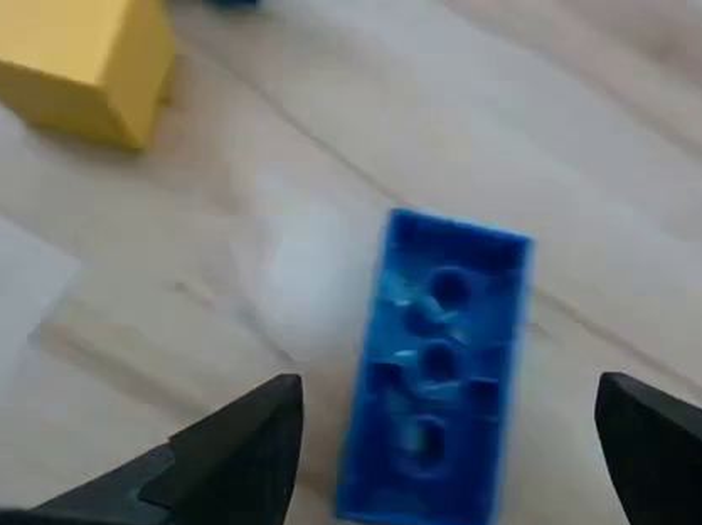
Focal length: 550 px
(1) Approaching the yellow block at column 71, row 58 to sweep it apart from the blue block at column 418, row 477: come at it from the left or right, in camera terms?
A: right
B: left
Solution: A
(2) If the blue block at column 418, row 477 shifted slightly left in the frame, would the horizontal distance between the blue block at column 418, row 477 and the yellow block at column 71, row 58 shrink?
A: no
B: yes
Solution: B
